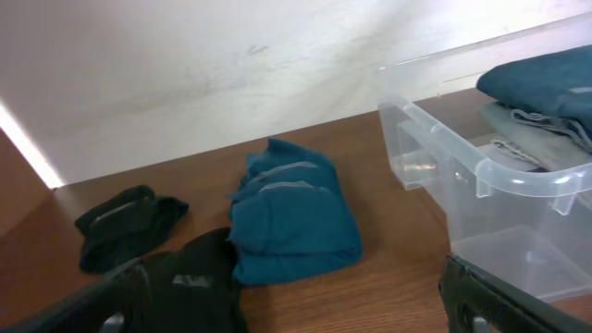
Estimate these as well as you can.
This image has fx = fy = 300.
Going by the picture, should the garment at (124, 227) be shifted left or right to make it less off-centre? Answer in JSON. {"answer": "right"}
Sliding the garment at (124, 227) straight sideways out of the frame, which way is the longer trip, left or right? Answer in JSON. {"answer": "right"}
